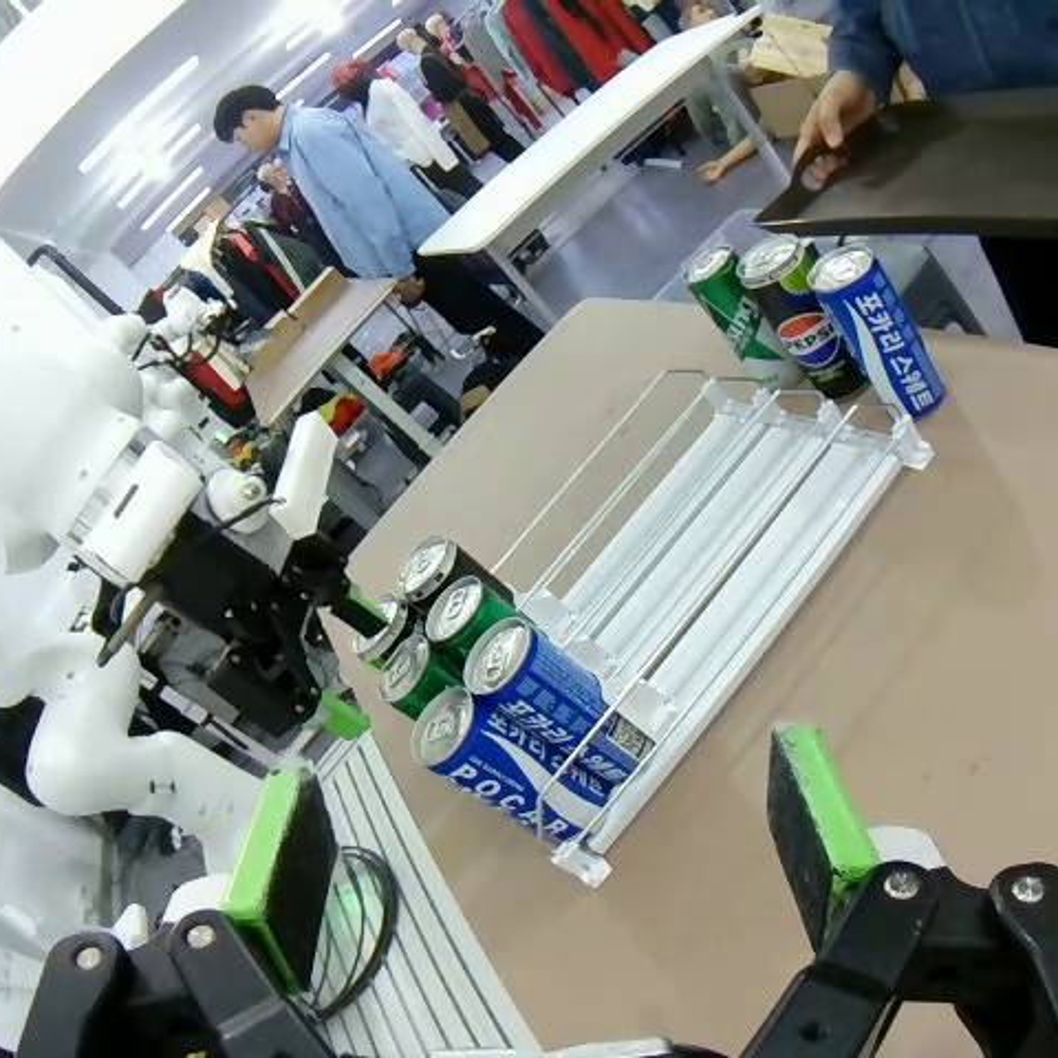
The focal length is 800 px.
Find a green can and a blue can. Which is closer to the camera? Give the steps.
Green can: pixel (715, 281), depth ≈ 62.5 cm
Blue can: pixel (851, 285), depth ≈ 49.8 cm
Comparison: 49.8 < 62.5
Closer to the camera: blue can
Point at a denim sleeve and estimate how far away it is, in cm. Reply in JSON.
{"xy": [860, 49], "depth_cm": 67.4}
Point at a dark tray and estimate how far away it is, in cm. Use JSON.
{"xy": [992, 164], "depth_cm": 52.9}
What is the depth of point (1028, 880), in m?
0.092
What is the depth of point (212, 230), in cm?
360.3
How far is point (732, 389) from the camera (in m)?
0.747
